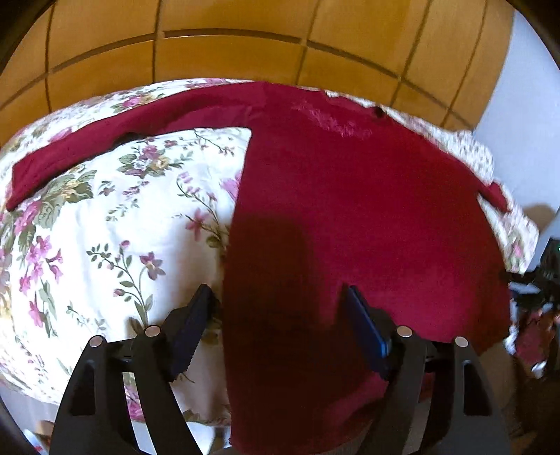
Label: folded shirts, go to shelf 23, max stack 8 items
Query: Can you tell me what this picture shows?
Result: A dark red garment with long sleeves is spread out on a white fabric with a floral print, with black gripper fingers in the foreground and brown panels behind.
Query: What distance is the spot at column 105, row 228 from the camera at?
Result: About 11.6 cm.
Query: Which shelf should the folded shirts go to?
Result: Shelf 23
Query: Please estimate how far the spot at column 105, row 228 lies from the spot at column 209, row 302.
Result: About 9.7 cm.
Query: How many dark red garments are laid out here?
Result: One
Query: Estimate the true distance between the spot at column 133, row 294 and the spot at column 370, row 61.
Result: About 80.1 cm.
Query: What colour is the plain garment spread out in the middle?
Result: Dark red
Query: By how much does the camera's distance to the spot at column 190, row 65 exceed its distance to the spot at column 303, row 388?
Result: About 32.0 cm.
